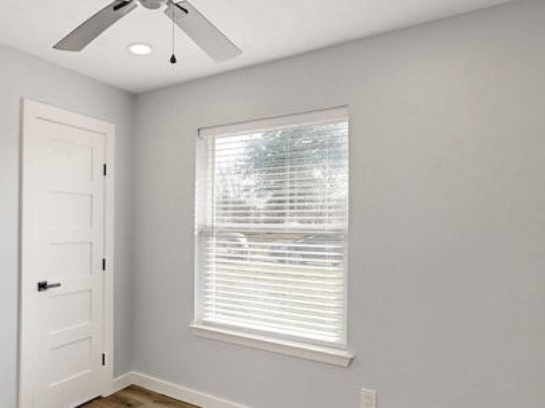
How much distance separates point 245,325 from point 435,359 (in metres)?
1.23

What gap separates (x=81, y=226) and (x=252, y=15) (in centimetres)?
188

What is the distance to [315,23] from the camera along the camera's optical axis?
2.26m

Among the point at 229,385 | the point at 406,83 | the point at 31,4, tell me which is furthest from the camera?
the point at 229,385

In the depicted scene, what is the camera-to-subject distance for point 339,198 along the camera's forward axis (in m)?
2.56

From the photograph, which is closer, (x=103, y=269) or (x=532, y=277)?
(x=532, y=277)

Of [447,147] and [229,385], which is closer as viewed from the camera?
[447,147]

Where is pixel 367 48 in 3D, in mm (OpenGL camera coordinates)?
(544, 907, -2450)

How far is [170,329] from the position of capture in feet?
10.0

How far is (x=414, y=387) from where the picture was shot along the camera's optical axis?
224 centimetres

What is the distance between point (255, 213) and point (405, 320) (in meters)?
1.18

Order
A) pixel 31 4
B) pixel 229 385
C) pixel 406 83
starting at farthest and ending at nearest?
pixel 229 385, pixel 406 83, pixel 31 4

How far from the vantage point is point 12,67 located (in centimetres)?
239

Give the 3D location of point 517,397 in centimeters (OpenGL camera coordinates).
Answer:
(117, -94, -203)

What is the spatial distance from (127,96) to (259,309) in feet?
6.74

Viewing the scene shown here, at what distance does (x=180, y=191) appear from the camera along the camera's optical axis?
10.0 ft

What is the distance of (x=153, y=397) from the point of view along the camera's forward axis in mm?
2985

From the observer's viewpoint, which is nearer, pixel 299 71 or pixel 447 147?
pixel 447 147

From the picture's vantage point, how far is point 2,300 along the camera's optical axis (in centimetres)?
229

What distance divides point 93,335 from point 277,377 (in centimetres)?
145

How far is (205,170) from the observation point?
10.1ft

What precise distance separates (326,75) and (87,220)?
198cm

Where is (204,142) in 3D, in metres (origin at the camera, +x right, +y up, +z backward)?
(-0.54, 0.47, -3.06)
